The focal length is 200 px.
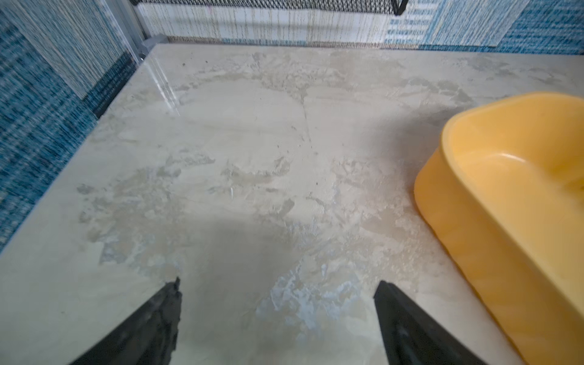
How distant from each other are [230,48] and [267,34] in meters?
0.071

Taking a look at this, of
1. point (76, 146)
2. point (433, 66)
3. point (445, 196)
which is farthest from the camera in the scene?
point (433, 66)

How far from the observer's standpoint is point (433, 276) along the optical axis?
16.3cm

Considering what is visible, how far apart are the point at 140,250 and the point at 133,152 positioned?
115 mm

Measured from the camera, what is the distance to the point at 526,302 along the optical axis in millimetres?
118

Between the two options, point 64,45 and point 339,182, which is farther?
point 64,45

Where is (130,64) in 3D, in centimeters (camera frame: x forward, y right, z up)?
(34.9, -26.1, 18.1)

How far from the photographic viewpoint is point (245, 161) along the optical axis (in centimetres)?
22.7

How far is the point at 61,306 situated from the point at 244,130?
0.695 ft

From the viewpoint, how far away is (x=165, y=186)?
21.0cm

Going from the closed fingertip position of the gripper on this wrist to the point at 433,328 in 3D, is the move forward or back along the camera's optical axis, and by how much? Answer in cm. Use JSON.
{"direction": "back", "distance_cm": 2.9}

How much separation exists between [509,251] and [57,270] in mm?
321

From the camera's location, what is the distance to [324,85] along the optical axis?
30.2 centimetres

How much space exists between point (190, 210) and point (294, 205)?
100 millimetres

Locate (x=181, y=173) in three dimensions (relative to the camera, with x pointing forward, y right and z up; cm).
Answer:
(21.8, -10.9, 0.3)

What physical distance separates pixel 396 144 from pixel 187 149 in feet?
0.792

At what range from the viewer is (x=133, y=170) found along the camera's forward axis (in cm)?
22.1

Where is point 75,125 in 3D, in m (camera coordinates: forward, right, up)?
(0.274, -0.279, 0.065)

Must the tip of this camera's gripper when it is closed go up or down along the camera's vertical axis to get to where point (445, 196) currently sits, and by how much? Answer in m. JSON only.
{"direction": "up", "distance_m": 0.037}

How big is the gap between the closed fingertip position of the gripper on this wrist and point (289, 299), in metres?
0.072

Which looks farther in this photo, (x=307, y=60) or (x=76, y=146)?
(x=307, y=60)

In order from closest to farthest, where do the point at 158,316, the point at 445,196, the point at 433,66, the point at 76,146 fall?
the point at 158,316 → the point at 445,196 → the point at 76,146 → the point at 433,66

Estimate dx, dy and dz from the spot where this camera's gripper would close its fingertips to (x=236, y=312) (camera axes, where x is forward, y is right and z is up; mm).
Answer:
(57, -35, -43)

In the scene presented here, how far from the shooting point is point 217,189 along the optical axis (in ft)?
0.681

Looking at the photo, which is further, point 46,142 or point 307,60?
point 307,60

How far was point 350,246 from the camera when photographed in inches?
6.98

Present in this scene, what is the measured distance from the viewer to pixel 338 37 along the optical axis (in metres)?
0.348
